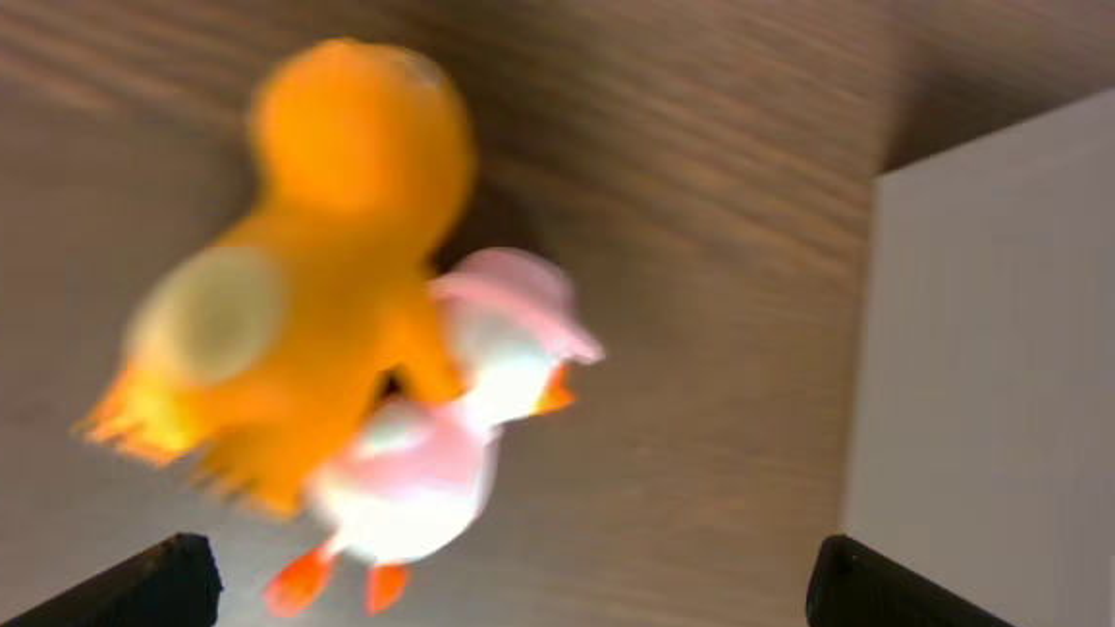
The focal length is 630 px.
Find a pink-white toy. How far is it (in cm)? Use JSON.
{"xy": [402, 489], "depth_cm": 18.2}
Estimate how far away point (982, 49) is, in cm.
30.5
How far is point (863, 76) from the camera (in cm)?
29.0
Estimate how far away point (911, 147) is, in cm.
29.1
